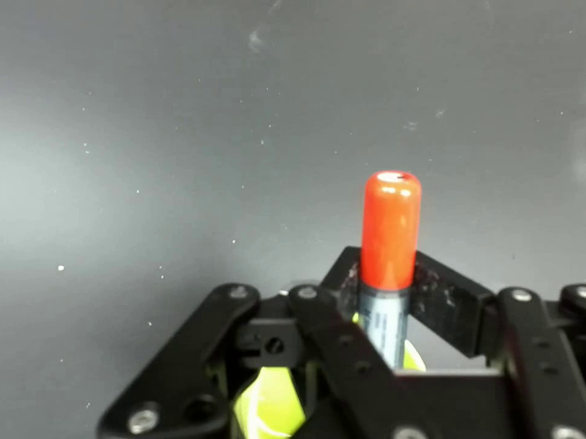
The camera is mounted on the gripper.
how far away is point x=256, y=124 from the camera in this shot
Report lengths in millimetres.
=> Approx. 303 mm
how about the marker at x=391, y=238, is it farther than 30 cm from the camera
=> No
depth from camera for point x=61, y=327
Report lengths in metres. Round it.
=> Approx. 0.26 m
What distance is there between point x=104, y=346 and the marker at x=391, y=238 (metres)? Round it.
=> Approx. 0.20 m
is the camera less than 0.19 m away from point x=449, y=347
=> Yes
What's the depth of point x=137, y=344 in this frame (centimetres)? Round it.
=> Approx. 27 cm
